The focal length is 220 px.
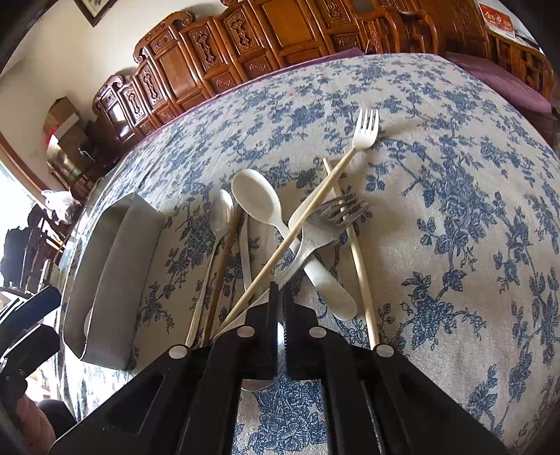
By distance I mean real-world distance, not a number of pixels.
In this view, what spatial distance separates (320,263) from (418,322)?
73mm

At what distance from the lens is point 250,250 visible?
6.76 inches

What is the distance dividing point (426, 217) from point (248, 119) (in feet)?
1.001

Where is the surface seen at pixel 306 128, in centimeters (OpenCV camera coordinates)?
(3.3, -13.0, 23.7)

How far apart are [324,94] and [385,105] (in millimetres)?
107

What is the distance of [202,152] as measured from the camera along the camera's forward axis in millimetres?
315

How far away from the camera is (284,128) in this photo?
0.256m

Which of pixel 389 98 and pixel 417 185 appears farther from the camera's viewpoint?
pixel 389 98

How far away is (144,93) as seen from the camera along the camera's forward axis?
1.037m

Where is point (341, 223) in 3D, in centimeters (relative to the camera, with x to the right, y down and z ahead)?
(4.2, -0.9, 14.3)

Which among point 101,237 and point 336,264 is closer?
point 336,264

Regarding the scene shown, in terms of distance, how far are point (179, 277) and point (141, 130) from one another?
5.449 feet

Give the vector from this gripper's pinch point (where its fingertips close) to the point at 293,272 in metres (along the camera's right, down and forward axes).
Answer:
(0.009, -0.012, 0.012)

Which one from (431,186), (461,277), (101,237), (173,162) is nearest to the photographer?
(461,277)

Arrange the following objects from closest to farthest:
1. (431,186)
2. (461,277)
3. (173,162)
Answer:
(461,277) → (431,186) → (173,162)

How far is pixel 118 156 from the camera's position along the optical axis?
142.7cm

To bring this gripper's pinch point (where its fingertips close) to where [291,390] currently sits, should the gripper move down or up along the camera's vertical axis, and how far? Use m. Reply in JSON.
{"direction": "down", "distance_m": 0.055}

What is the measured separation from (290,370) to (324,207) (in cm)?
11.5

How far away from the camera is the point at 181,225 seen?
22.9 cm

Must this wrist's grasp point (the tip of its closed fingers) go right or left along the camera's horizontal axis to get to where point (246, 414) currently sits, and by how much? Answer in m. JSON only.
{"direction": "left", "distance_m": 0.022}

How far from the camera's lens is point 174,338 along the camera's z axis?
0.504 ft

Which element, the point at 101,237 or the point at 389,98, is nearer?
the point at 389,98

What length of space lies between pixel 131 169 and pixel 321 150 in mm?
569

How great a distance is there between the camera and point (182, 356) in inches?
2.38

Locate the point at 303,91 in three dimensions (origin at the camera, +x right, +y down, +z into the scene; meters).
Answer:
(0.043, -0.250, 0.309)

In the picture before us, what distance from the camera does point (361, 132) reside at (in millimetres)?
188

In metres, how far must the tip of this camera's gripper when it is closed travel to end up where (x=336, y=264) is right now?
0.042
